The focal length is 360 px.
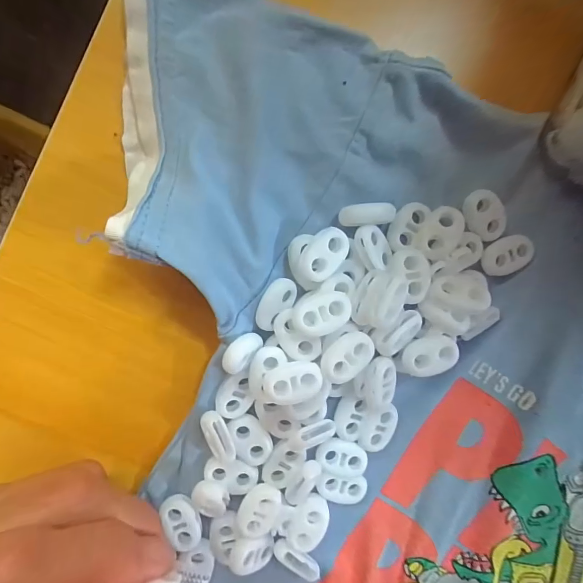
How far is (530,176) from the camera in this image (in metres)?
0.16

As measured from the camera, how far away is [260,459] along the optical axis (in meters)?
0.15

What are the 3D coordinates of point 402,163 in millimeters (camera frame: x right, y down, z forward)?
(46, -53, 148)

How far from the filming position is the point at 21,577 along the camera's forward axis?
8.8 cm

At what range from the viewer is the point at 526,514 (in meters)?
0.17

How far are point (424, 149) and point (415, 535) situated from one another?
17.2cm

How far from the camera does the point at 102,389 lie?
0.15 meters

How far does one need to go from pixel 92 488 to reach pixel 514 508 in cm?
17.6

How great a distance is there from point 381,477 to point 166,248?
13.3cm

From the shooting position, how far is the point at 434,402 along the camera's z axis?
6.26 inches

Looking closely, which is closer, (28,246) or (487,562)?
(28,246)

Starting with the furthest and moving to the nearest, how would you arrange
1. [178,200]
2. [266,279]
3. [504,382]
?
1. [504,382]
2. [266,279]
3. [178,200]

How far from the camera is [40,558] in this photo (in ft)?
0.30

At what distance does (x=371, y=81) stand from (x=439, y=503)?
0.19 meters

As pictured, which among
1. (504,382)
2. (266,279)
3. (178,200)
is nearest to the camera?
(178,200)

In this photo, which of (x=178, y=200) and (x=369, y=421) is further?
(x=369, y=421)

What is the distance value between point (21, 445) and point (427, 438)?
0.17 metres

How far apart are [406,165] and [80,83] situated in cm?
13.2

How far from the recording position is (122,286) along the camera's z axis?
0.477 feet

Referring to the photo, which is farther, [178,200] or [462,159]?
[462,159]

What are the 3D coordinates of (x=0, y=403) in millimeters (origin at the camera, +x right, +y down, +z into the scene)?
(-118, 45, 144)

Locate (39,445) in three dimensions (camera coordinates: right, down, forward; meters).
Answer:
(-0.104, 0.064, 0.148)

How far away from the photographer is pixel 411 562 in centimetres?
16.4
